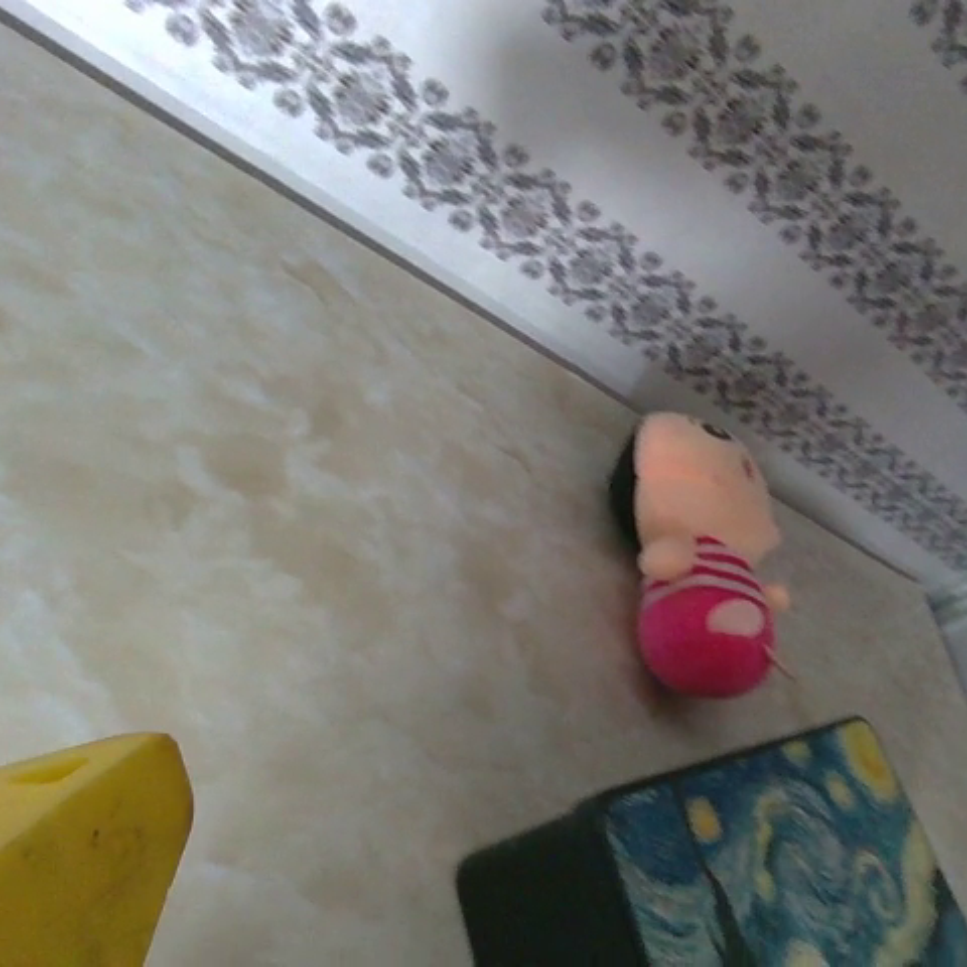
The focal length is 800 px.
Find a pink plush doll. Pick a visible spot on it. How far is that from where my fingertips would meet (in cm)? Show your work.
Where the fingertips would meet: pixel (581, 779), depth: about 9.4 cm
Pink plush doll: pixel (700, 567), depth: about 45.6 cm
Ahead = object depth - fingertip depth = 45.6 - 9.4 = 36.2 cm
Right of the fingertips: about 7.1 cm
Down from the fingertips: about 1.0 cm
Distance = sqrt(ahead^2 + right^2 + down^2) = sqrt(36.2^2 + 7.1^2 + 1.0^2) = 36.9 cm
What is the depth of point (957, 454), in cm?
74.0
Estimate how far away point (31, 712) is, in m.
0.25
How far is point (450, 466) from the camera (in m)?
0.45
